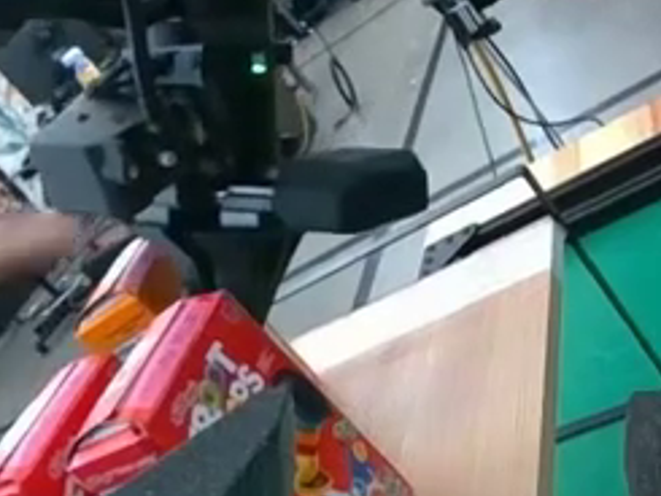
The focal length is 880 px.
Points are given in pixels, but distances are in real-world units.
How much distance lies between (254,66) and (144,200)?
0.078 meters

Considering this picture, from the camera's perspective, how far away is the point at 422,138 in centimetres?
378.2

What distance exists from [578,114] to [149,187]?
2.937 meters

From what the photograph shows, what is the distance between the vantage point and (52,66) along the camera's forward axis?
176.73 inches

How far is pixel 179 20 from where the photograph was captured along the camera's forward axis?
360 mm

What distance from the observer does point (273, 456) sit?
9.3 cm

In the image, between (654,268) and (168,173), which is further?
(654,268)

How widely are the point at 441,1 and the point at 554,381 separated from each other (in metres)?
0.906

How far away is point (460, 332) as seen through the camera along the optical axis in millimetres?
433

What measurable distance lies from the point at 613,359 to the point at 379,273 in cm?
247.2

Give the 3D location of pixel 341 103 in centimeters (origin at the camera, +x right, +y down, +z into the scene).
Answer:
(6.7, -79.0, 484.0)

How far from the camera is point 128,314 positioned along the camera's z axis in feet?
1.316

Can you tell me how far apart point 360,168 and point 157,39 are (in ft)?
0.334

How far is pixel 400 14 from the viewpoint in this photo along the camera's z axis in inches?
205.43

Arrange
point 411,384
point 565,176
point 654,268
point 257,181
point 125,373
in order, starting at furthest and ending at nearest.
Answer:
point 565,176, point 654,268, point 411,384, point 257,181, point 125,373

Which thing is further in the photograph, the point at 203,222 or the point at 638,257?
the point at 638,257

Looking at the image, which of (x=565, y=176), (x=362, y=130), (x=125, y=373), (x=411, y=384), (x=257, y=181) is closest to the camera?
(x=125, y=373)

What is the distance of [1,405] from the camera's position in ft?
15.384

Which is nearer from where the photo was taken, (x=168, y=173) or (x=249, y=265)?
(x=168, y=173)

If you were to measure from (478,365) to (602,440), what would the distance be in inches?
6.71

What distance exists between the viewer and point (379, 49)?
509.5cm

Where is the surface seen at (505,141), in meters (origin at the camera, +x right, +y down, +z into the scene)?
(0.646, -0.390, 3.187)

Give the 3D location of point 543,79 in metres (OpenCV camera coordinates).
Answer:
(0.868, -0.683, 3.522)
